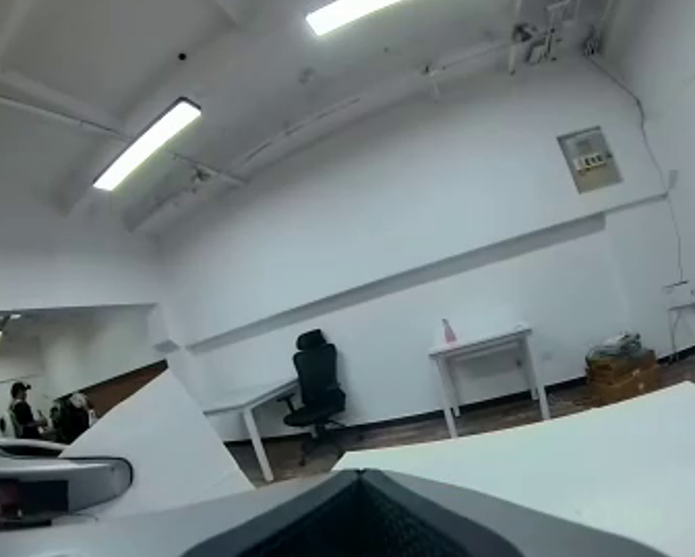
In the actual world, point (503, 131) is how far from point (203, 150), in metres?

Around 2.71 m, point to point.

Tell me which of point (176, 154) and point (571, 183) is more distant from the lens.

Point (176, 154) is the more distant one.

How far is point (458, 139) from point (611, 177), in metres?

Roughly 1.31 m in a straight line.

